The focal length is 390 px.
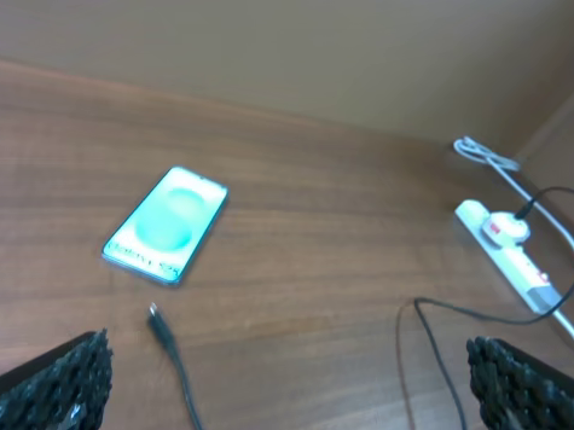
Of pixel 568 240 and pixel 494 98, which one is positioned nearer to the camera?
pixel 568 240

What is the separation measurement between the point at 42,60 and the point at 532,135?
998 millimetres

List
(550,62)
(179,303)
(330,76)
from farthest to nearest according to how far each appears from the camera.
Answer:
(550,62) > (330,76) > (179,303)

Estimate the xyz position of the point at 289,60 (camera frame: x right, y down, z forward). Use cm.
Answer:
(0.4, -23.0, 58.5)

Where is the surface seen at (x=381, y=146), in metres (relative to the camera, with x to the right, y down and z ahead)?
(0.174, -0.126, 0.718)

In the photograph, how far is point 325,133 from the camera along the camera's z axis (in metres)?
0.665

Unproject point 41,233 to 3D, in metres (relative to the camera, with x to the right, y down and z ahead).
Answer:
(-0.200, 0.015, 0.323)

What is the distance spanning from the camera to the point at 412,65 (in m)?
0.670

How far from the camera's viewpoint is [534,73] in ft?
2.578

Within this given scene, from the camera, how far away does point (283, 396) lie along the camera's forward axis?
30.4cm

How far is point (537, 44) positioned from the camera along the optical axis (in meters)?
0.730

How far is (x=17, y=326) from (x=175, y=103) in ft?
1.188

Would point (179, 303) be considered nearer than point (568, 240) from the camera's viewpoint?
Yes

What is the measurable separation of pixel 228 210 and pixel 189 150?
0.347 ft

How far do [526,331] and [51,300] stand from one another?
527mm

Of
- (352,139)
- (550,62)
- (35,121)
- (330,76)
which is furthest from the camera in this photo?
(550,62)

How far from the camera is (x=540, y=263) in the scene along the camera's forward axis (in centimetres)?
64.3

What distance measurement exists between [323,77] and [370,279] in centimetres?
34.9

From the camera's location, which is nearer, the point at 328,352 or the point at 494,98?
the point at 328,352

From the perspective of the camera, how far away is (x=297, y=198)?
498mm

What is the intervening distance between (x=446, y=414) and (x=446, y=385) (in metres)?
0.030

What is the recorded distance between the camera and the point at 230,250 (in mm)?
390

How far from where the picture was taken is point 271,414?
290 millimetres
